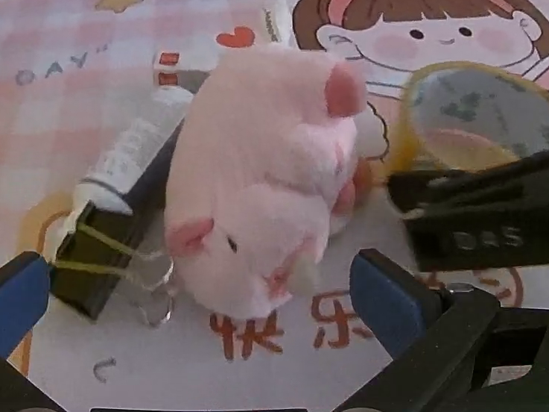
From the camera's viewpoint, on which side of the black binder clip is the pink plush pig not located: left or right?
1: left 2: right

1: left

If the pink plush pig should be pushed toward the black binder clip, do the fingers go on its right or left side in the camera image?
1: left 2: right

2: right

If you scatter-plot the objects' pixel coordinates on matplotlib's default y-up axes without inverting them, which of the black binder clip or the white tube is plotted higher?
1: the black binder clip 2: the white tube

1: the black binder clip

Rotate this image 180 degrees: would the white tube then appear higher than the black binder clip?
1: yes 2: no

2: no

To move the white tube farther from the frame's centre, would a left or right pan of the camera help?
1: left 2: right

2: right

